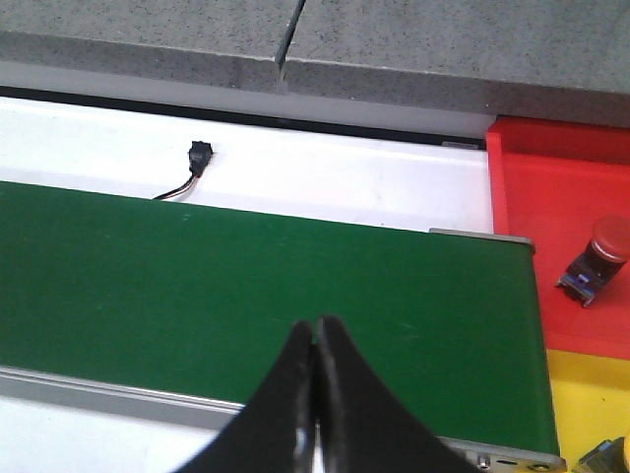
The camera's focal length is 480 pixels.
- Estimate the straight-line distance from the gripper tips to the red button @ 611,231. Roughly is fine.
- 33 cm from the fingertips.
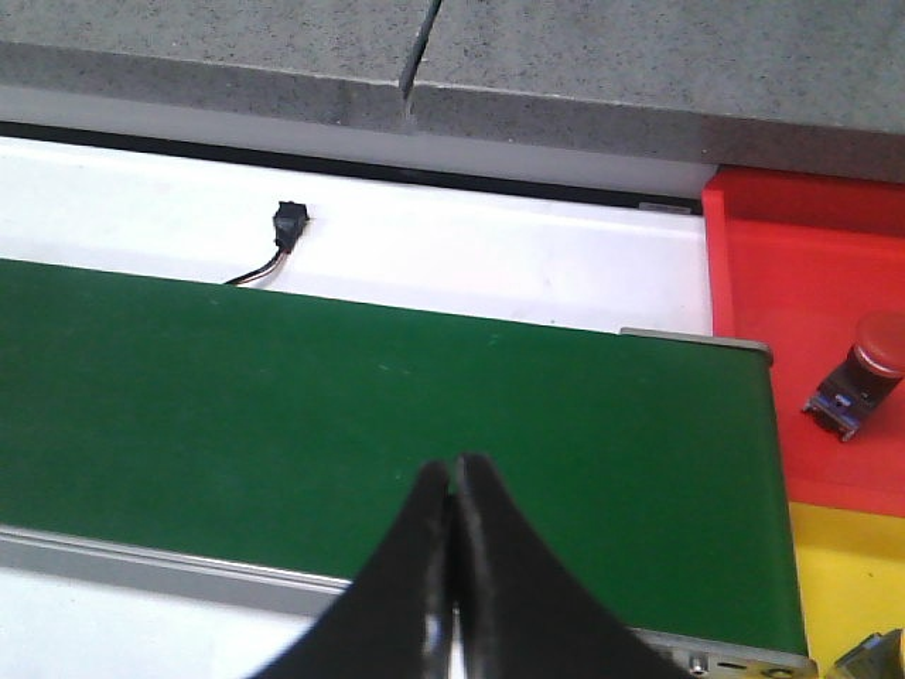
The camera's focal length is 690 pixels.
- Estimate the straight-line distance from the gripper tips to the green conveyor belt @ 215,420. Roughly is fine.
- 25 cm from the fingertips.
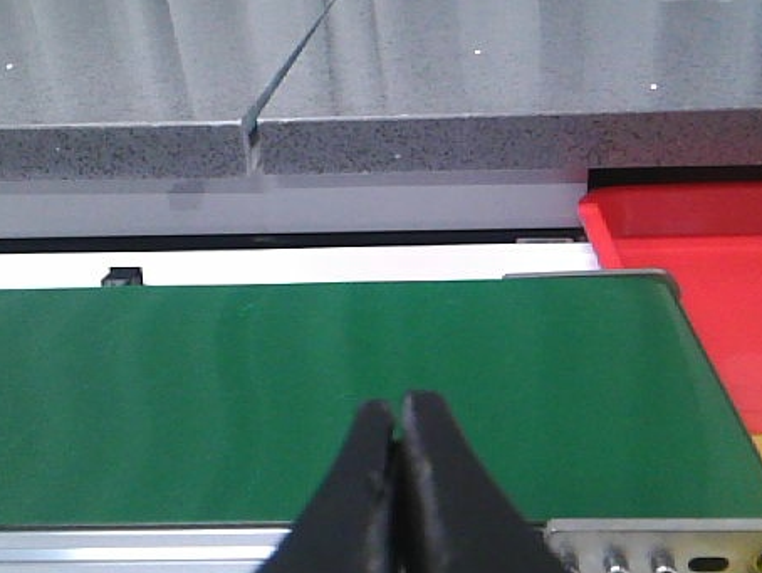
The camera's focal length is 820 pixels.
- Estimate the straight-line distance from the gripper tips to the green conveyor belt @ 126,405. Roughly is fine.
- 22 cm from the fingertips.
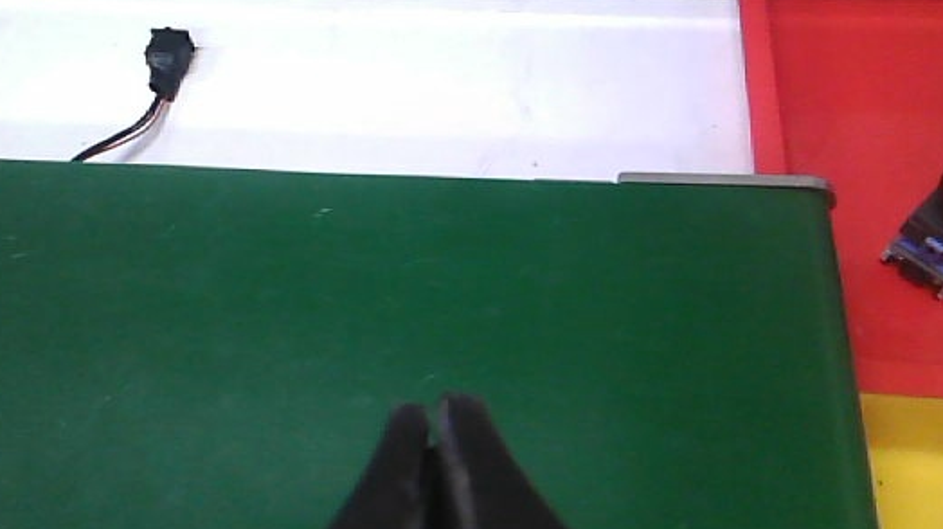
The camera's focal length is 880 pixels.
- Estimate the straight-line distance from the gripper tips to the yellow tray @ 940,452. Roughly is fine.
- 29 cm from the fingertips.
